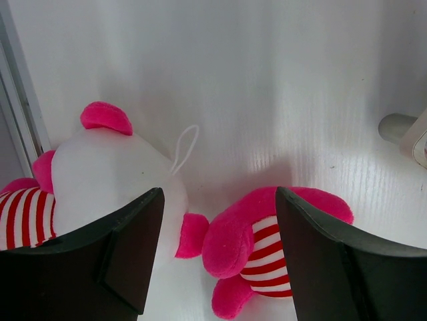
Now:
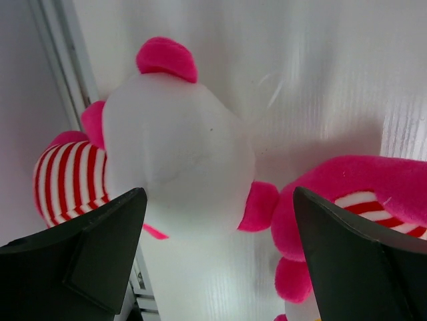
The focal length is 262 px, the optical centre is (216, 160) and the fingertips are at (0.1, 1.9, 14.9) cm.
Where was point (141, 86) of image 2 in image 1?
[86, 138]
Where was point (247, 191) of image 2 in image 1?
[181, 222]
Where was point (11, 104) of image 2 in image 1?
out of view
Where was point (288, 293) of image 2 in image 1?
[222, 311]
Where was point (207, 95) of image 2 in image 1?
[143, 144]
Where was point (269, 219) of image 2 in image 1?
[200, 246]
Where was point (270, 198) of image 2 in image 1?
[200, 227]
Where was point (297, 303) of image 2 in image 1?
[230, 319]
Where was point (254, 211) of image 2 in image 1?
[188, 239]
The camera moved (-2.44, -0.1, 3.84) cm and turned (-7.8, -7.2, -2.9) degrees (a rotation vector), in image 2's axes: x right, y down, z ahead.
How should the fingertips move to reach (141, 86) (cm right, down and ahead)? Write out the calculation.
In image 1: (86, 138)
Lens distortion: small, but there's too little parallax to triangulate reliably
Depth ~ 15.1 cm
Right of the camera = (x - centre x) * depth / focal length = (141 - 216) * 15.1 / 262 = -4.3 cm
Down from the camera = (y - centre y) * depth / focal length = (86 - 160) * 15.1 / 262 = -4.3 cm
Offset = (right, down, depth) - fingertips = (-4.3, -4.3, 15.1) - (0.1, 1.9, 14.9) = (-4.4, -6.2, 0.2) cm
Would the fingertips close on that exact spot? no
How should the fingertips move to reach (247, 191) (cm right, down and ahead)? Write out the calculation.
In image 1: (181, 222)
Lens distortion: small
With the camera's turn undone = (181, 222) rotated by (7.8, 7.2, 2.9) degrees = (212, 184)
Shift in x = 212 - 247 = -35 px
Pixels from centre = 212 - 216 = -4 px
Depth = (focal length * move right - pixels from centre * move ahead) / shift = (262 * (-2.44) - (-4) * 3.84) / (-35) = (-639.28 - (-15.36)) / (-35) = -623.92 / (-35) = 17.8 cm
Right of the camera = (x - centre x) * depth / focal length = (247 - 216) * 17.8 / 262 = 2.1 cm
Down from the camera = (y - centre y) * depth / focal length = (191 - 160) * 17.8 / 262 = 2.1 cm
Offset = (right, down, depth) - fingertips = (2.1, 2.1, 17.8) - (0.1, 1.9, 14.9) = (2.0, 0.2, 2.9) cm
Would the fingertips close on that exact spot? no
